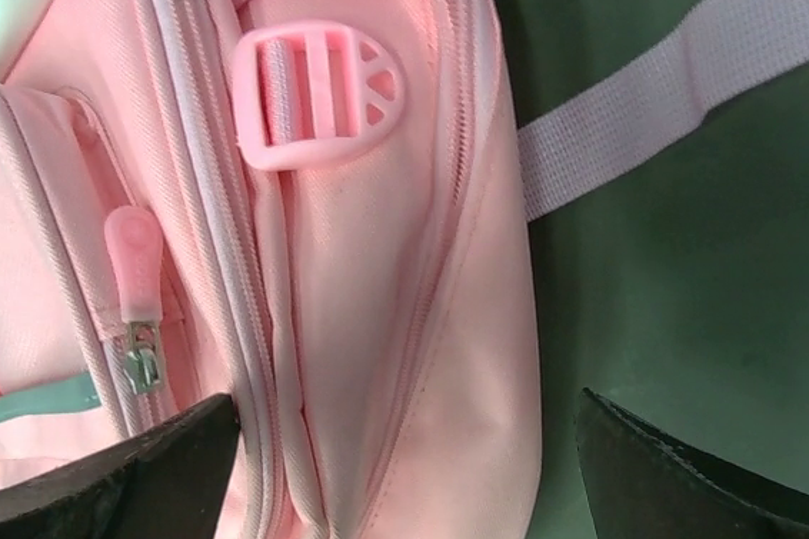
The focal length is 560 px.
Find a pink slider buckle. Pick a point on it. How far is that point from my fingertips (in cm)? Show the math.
Where the fingertips would meet: at (407, 404), depth ~ 14.9 cm
Pink slider buckle: at (318, 90), depth ~ 12.1 cm
Forward = object depth - fingertip depth = 12.1 - 14.9 = -2.8 cm
Right of the fingertips ~ -1.9 cm
Down from the fingertips ~ -7.1 cm
Straight-line distance = sqrt(forward**2 + right**2 + down**2) = sqrt((-2.8)**2 + (-1.9)**2 + (-7.1)**2) = 7.9 cm
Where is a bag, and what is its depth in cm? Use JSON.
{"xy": [325, 269], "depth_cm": 13.0}
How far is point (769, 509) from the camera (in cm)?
7.6
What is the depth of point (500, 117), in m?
0.14
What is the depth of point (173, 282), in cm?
14.7
